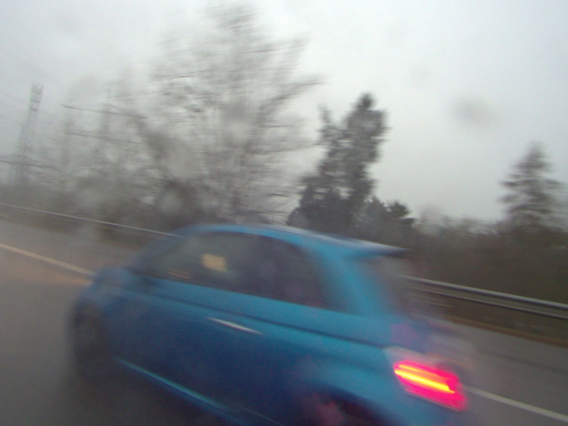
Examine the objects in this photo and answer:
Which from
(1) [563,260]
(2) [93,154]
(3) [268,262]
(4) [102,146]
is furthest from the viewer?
(2) [93,154]

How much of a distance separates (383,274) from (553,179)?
43.8 metres

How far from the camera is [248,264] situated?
2.27 m

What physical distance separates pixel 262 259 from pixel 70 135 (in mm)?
28833

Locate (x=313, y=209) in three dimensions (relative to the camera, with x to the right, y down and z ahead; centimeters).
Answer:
(325, -38, 3960)

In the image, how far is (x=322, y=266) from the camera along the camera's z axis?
204 centimetres

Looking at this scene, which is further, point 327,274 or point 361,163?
point 361,163

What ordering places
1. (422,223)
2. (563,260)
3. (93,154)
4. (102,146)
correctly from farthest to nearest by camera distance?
(422,223) → (93,154) → (102,146) → (563,260)

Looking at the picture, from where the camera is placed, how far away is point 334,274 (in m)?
2.31

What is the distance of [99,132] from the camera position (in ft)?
71.1

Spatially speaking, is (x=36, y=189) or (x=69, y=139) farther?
(x=69, y=139)

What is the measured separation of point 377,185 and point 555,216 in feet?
106

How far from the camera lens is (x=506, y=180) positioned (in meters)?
39.2

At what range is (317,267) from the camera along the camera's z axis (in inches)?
94.0

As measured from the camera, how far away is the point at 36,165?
2412 centimetres

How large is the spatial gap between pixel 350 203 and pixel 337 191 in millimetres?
6649

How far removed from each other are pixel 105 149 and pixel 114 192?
4110mm

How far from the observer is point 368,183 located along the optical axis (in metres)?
36.4

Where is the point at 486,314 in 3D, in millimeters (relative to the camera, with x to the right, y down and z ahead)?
(6157, 2988, 10972)

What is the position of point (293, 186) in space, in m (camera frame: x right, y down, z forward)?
(0.75, -1.99, 27.51)

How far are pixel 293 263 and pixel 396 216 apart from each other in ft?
250

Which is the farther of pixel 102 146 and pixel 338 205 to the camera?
pixel 338 205

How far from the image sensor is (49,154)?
24153mm
